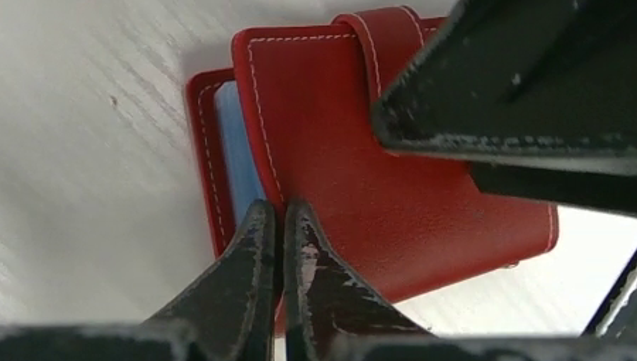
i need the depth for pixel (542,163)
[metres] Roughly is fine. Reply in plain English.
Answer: From where the picture was taken, pixel (542,163) is about 0.11 m away.
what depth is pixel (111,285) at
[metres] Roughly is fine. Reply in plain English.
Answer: Pixel (111,285) sits 0.15 m from the camera.
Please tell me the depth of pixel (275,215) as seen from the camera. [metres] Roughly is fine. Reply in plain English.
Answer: Pixel (275,215) lies at roughly 0.13 m from the camera.
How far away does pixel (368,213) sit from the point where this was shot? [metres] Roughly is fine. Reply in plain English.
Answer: Pixel (368,213) lies at roughly 0.16 m from the camera.
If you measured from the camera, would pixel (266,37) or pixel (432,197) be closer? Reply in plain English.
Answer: Between pixel (266,37) and pixel (432,197), the one that comes first in depth is pixel (266,37).
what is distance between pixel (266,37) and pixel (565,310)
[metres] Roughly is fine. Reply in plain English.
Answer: The distance of pixel (266,37) from pixel (565,310) is about 0.15 m.
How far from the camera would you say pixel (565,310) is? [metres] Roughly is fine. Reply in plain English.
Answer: Pixel (565,310) has a depth from the camera of 0.22 m.
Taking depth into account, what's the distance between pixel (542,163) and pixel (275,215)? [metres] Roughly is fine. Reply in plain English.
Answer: The segment joining pixel (542,163) and pixel (275,215) has a length of 0.06 m.
